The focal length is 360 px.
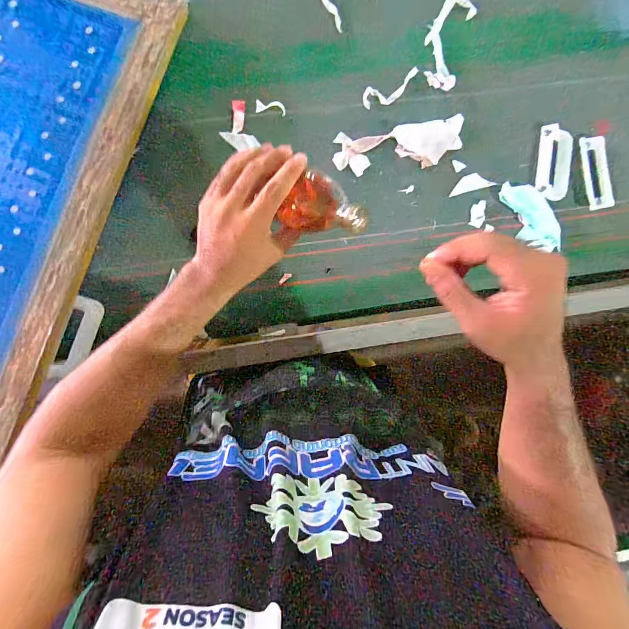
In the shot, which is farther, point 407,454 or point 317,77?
point 317,77

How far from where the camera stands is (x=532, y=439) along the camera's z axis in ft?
1.044

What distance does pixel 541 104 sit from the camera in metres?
0.593

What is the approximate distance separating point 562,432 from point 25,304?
0.633m

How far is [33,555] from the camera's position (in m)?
0.245

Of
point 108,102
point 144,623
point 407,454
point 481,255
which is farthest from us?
point 108,102

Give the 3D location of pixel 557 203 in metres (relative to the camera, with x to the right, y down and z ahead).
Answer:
(0.408, -0.187, 0.599)

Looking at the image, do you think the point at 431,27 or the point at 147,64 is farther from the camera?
the point at 431,27

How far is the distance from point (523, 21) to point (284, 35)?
411mm

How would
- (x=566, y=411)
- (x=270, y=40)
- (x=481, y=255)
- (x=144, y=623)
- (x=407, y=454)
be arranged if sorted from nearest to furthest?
(x=144, y=623), (x=481, y=255), (x=566, y=411), (x=407, y=454), (x=270, y=40)

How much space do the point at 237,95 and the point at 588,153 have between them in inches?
22.79

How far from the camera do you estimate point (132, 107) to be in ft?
1.673

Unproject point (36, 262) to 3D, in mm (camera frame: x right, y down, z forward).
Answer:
(-379, -71, 485)

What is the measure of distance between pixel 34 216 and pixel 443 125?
631 mm

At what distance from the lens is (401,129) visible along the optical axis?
1.914 ft

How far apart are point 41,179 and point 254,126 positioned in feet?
1.029

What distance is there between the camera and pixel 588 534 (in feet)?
1.051

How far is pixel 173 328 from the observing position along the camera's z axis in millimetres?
372

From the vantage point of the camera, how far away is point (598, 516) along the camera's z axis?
0.327 m

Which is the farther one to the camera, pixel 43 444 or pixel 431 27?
pixel 431 27

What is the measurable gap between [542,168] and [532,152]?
33mm

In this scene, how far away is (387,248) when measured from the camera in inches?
22.39

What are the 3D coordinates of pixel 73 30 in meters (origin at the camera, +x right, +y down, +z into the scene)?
(-0.345, -0.407, 0.510)
